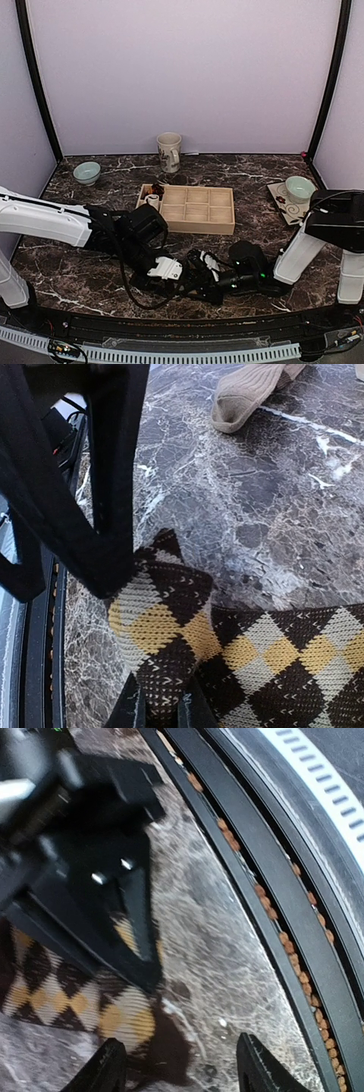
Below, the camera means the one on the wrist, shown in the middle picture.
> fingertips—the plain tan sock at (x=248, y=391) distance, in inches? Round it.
7
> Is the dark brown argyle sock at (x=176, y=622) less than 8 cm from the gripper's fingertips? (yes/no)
Yes
